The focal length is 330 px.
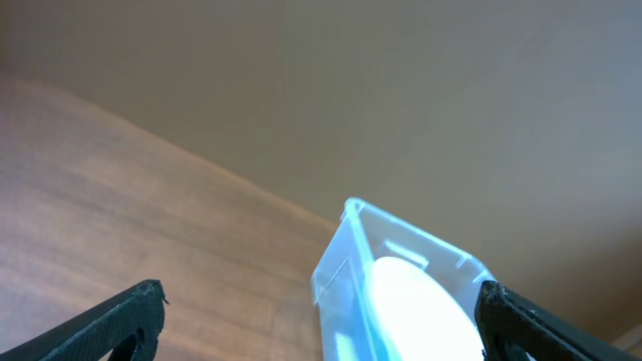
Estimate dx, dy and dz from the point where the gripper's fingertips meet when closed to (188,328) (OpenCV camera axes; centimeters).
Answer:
(-13.2, 11.2, 22.6)

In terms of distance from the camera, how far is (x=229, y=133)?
603 mm

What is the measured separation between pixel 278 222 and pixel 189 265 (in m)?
0.21

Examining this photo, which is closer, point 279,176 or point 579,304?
point 279,176

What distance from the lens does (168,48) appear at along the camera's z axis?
53.5 cm

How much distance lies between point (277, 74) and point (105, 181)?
1.005 feet

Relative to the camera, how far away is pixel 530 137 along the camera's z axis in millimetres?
617

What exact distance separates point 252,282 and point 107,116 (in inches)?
15.83

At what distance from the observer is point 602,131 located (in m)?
0.61

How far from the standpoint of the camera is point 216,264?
16.27 inches

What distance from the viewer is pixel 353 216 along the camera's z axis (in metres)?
0.42

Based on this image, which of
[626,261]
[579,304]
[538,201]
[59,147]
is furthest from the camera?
[579,304]

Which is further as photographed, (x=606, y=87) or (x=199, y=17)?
(x=606, y=87)

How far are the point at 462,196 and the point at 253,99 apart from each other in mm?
459

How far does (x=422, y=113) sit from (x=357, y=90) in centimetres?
12.8

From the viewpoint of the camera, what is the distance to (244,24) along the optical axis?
1.707 ft

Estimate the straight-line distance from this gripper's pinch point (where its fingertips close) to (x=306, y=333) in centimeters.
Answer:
33.9

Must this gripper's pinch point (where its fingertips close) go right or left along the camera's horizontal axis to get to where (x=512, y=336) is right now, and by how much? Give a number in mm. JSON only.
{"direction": "right", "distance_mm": 47}

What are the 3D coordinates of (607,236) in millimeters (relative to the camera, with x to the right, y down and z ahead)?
(647, 124, 730)

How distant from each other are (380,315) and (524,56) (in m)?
0.51

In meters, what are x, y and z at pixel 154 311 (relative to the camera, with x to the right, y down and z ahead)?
(-0.047, 0.037, 0.091)

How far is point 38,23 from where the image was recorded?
1.688 feet

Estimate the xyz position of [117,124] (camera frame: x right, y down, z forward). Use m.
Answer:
(-0.355, -0.099, 0.563)

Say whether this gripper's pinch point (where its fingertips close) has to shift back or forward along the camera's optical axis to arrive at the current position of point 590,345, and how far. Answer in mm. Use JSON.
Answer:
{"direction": "back", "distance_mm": 36}

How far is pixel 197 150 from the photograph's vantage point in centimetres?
61.5

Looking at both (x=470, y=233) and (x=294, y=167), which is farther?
(x=470, y=233)

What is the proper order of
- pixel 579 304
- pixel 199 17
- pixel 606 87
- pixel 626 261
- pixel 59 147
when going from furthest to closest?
1. pixel 579 304
2. pixel 626 261
3. pixel 606 87
4. pixel 199 17
5. pixel 59 147
